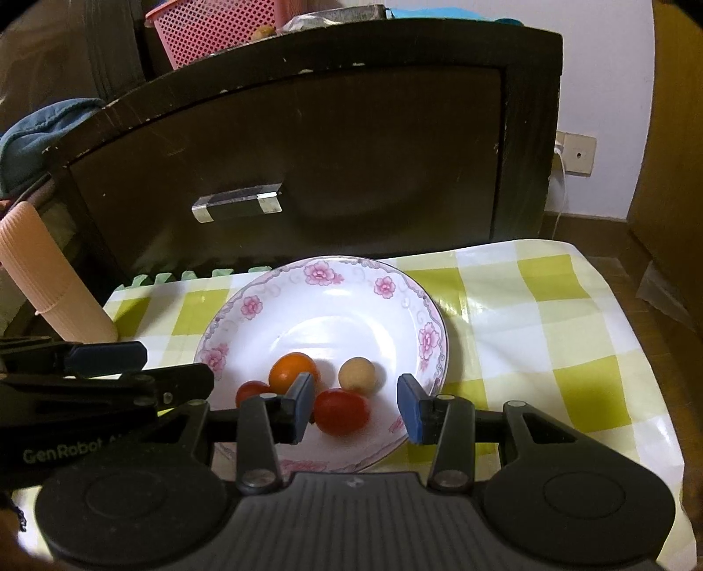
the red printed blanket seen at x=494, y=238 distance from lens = not in this picture
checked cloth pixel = x=548, y=316
